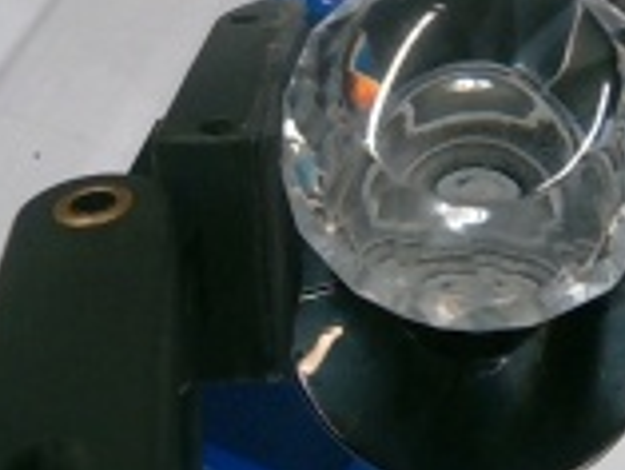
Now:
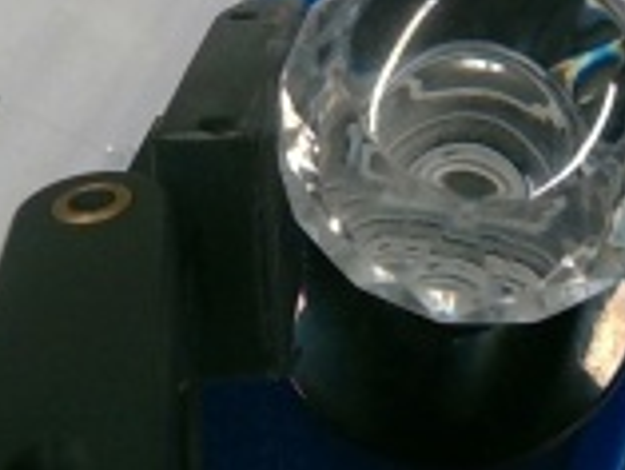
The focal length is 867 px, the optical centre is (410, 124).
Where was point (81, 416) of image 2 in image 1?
on the gripper
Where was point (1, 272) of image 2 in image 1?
on the gripper
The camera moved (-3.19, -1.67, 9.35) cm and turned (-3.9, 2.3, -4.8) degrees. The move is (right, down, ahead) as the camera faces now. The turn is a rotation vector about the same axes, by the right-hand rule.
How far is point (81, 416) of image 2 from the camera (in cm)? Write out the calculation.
Same point in image 1: it moves with the camera, so can't triangulate
Estimated depth: about 5.6 cm
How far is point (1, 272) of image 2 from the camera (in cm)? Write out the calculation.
Same point in image 1: it moves with the camera, so can't triangulate
Estimated depth: about 6.9 cm
